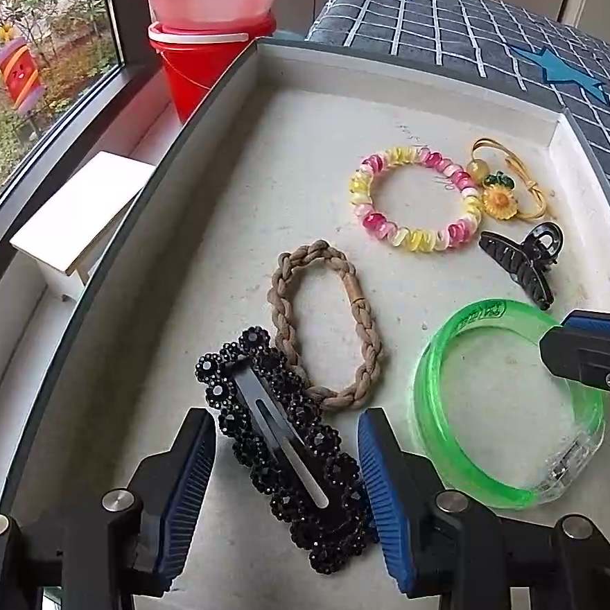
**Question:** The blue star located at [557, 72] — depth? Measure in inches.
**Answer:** ~12.9 in

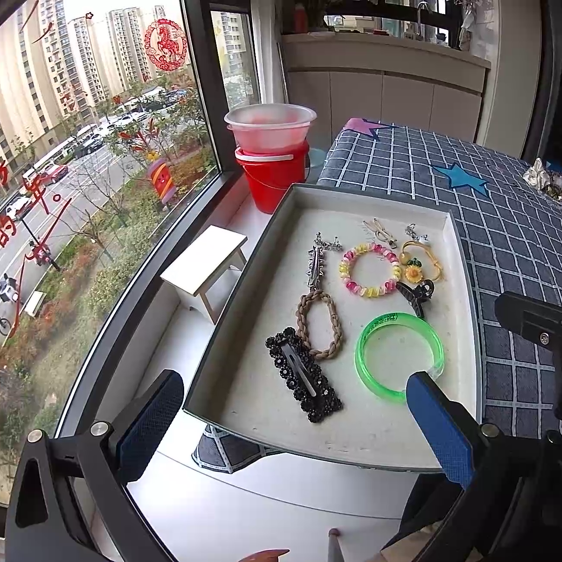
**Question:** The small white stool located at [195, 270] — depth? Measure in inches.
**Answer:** ~32.2 in

